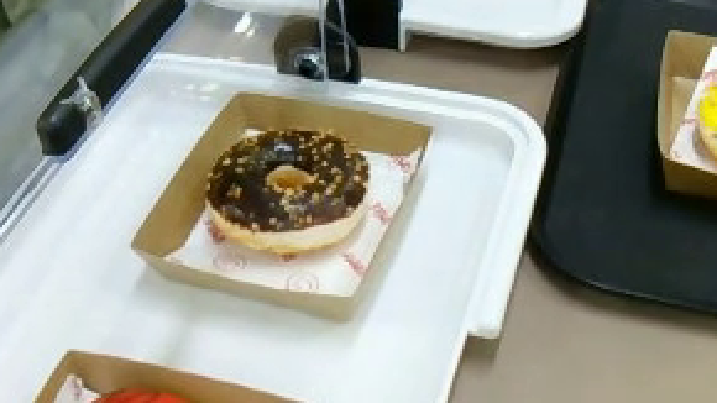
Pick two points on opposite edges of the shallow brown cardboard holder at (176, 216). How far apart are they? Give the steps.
True size ≈ 13.5 cm
Edges: (176, 173), (400, 227)
Size in pixels = √((400 − 176)² + (227 − 173)²) = 230 px
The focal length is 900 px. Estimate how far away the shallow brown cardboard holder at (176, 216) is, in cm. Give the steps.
Depth = focal length × true size ÷ size in pixels = 900 × 13.5 ÷ 230 = 52.8 cm
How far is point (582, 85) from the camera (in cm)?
60.2
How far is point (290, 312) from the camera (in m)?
0.48
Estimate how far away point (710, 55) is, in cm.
56.9
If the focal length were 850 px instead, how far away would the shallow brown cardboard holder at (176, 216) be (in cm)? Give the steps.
Depth = focal length × true size ÷ size in pixels = 850 × 13.5 ÷ 230 = 49.9 cm
